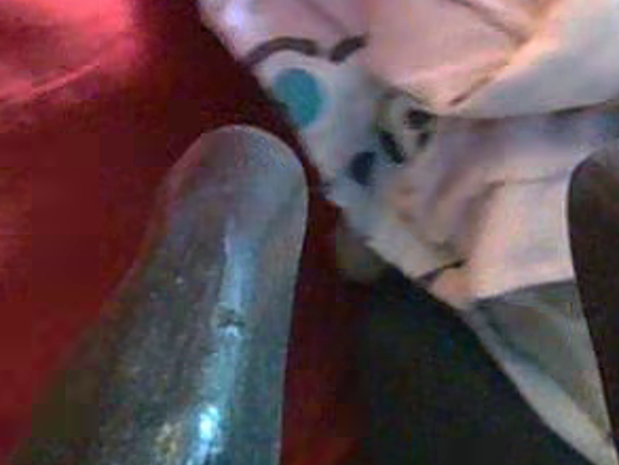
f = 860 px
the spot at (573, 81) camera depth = 28.6 cm
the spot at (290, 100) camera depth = 34.6 cm
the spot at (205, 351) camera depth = 6.4 cm
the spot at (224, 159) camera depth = 9.3 cm
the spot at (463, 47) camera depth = 30.4 cm
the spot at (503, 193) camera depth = 32.7 cm
